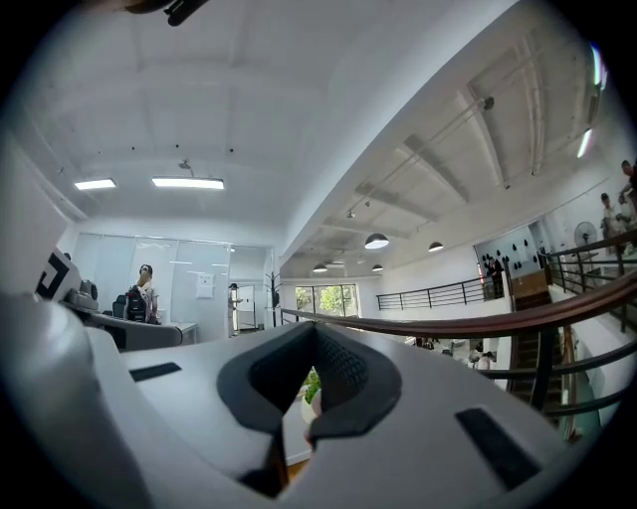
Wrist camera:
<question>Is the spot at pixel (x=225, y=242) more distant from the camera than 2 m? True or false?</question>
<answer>true</answer>
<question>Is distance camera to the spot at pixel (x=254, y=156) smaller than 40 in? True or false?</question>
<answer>false</answer>
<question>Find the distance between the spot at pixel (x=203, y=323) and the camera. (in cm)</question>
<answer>around 232.6 cm</answer>
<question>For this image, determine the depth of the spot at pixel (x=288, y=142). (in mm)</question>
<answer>around 2378 mm</answer>
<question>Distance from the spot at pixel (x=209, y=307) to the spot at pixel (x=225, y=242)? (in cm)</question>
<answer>around 138.4 cm</answer>
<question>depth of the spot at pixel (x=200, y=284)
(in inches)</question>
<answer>around 98.9 in</answer>
